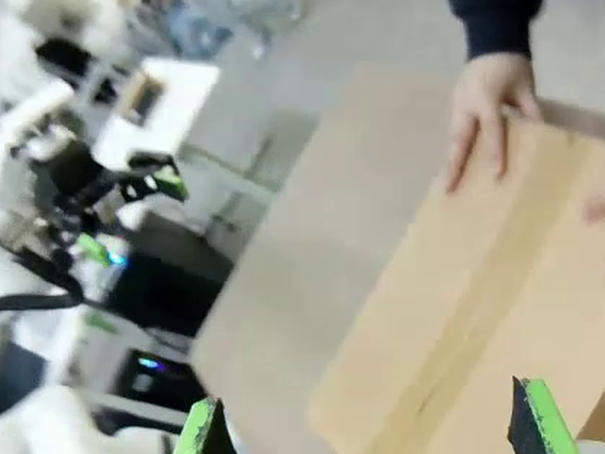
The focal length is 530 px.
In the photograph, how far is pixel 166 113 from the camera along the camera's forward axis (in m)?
1.784

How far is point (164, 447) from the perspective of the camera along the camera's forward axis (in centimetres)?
76.2

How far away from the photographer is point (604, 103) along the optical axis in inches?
53.80

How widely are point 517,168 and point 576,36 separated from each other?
1.441 meters

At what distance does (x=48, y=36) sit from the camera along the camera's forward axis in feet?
13.968

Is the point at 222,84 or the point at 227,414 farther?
the point at 222,84

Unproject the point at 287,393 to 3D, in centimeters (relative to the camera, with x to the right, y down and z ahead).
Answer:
(-2.2, 22.5, 69.6)

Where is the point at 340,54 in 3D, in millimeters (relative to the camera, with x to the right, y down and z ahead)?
(176, -864, 2559)

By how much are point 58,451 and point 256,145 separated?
2286mm

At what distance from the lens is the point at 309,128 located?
8.126ft

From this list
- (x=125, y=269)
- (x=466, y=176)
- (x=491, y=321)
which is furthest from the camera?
(x=125, y=269)

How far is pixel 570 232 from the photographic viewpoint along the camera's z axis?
0.380 meters

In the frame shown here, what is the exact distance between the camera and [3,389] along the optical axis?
1.378m

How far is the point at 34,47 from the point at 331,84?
2.871 meters

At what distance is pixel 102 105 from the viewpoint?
441.3cm

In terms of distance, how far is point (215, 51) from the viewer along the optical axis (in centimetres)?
388.9

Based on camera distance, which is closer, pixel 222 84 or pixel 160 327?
pixel 160 327

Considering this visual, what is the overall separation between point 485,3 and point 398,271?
0.920ft

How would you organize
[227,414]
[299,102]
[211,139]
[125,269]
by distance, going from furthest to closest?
[211,139], [299,102], [125,269], [227,414]

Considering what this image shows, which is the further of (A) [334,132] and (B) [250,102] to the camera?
(B) [250,102]

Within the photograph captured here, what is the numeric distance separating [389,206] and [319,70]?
209.4cm

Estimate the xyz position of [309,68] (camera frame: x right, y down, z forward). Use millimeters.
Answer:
(29, -833, 2722)

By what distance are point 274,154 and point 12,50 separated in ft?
10.469
